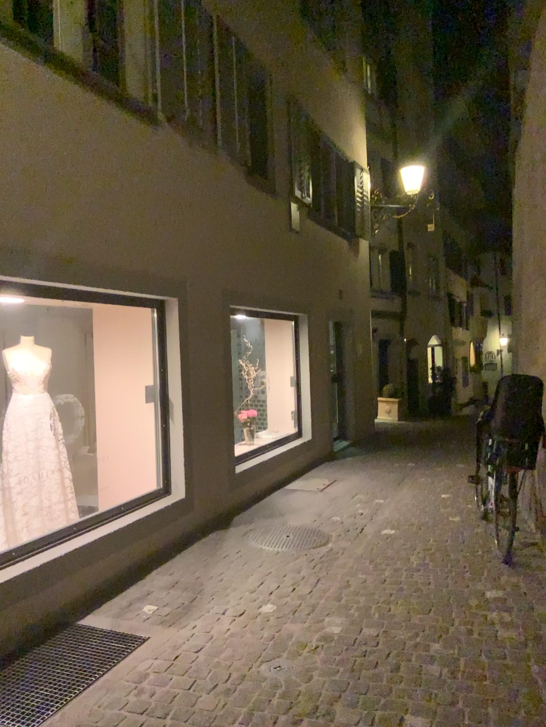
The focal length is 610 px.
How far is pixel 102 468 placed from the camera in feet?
15.0

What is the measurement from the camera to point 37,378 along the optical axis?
4.68 m

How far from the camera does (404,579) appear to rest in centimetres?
399

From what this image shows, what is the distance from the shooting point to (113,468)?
15.3 ft

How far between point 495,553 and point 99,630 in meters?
2.65

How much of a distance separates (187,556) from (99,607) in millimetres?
940

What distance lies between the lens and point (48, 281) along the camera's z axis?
371 centimetres

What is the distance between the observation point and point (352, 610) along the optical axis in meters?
3.58

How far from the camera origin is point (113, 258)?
170 inches

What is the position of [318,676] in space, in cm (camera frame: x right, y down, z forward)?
(22, 154, 291)

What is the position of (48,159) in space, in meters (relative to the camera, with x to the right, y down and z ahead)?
(-1.37, -1.20, 3.71)

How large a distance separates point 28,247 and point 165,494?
91.9 inches

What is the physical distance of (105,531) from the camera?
4184mm

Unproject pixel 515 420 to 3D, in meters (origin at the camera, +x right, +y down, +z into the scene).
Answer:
(1.66, 0.44, 4.14)

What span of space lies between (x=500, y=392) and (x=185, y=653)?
2.62 metres

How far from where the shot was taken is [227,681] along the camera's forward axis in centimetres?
291

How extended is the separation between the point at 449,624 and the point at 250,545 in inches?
75.7

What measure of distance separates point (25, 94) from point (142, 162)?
124cm
